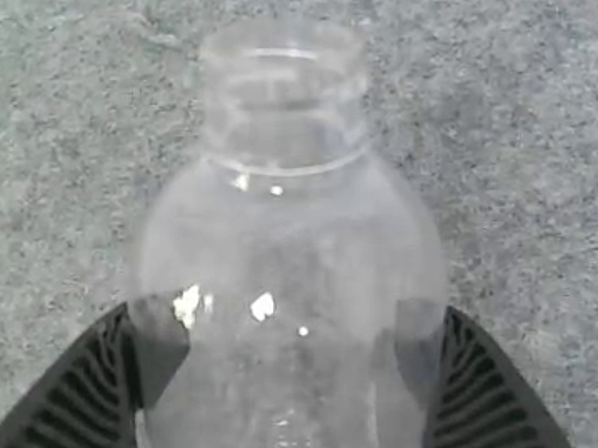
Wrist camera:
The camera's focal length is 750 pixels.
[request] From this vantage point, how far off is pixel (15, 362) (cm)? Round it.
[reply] 25 cm
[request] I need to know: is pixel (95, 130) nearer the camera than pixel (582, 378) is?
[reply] no
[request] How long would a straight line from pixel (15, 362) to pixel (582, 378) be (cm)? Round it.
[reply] 17 cm
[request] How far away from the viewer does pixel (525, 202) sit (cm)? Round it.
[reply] 24 cm
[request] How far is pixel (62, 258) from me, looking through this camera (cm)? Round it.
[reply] 26 cm
